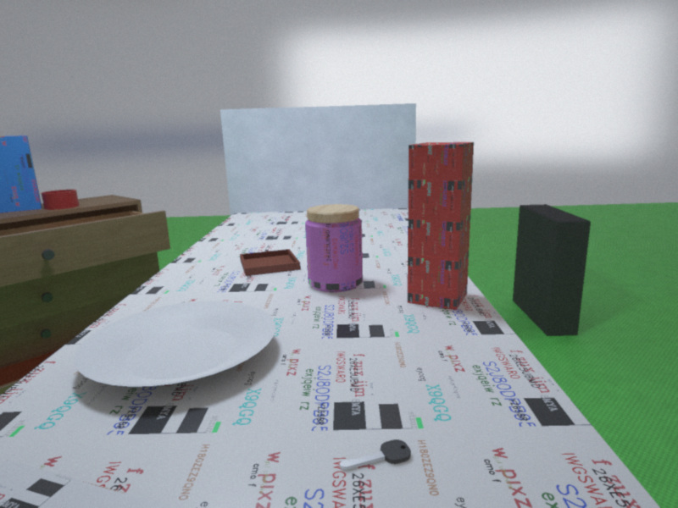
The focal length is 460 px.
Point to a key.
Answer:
(386, 453)

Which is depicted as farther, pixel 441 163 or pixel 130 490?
pixel 441 163

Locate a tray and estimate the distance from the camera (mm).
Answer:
[269, 260], 838 mm

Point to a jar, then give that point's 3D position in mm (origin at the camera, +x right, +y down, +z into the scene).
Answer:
(334,247), at (-7, -9, 648)

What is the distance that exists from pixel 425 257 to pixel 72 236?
3.248ft

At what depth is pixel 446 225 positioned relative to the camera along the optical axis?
1.874 feet

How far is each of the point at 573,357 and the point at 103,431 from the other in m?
1.79

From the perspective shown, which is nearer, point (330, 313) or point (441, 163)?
point (441, 163)

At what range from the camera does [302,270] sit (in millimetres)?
782

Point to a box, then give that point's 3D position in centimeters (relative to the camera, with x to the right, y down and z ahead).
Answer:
[439,223], at (12.6, -3.9, 57.4)

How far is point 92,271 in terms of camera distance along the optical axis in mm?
1316

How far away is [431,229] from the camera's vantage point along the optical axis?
1.906 feet

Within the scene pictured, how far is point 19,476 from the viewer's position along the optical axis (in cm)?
31.3

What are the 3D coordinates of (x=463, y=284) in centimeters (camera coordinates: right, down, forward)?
(16.7, 4.2, 61.7)

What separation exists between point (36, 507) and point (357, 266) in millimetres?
464

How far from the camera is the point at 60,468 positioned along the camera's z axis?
33.3cm

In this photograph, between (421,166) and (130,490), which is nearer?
(130,490)

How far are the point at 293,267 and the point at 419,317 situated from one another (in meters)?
0.28

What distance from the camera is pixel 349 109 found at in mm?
1268

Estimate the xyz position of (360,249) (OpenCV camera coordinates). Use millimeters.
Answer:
(32, -7, 676)

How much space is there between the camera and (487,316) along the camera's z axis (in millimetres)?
573
